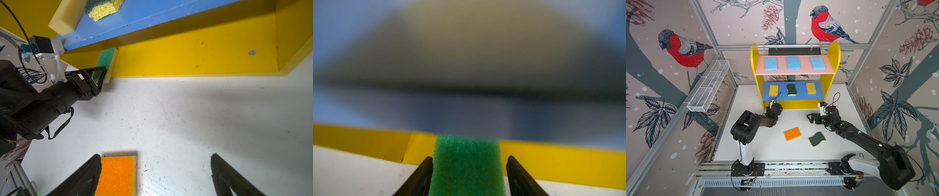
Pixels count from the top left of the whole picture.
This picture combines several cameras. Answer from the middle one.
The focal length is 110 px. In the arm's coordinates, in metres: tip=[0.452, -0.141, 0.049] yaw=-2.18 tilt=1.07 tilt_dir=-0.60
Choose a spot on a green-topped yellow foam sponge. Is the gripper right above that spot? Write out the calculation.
Green-topped yellow foam sponge: pixel (467, 169)
Spot straight below the gripper: (468, 159)
Gap right in the picture ≈ -0.001 m
Gap up in the picture ≈ -0.008 m
Picture right, in the arm's axes = (cos(yaw), sin(yaw)) = (cos(-2.18), sin(-2.18)) = (-0.572, -0.820)
Picture up, in the arm's axes = (-sin(yaw), cos(yaw)) = (0.820, -0.572)
Move = gap right × picture right + gap up × picture up = -0.001 × (-0.572, -0.820) + (-0.008) × (0.820, -0.572) = (-0.006, 0.005) m
New position = tip + move = (0.452, -0.141) + (-0.006, 0.005) = (0.446, -0.136) m
Length of the move = √((-0.006)² + 0.005²) = 0.008 m
Lined up (within 0.02 m)? 0.008 < 0.02, so yes
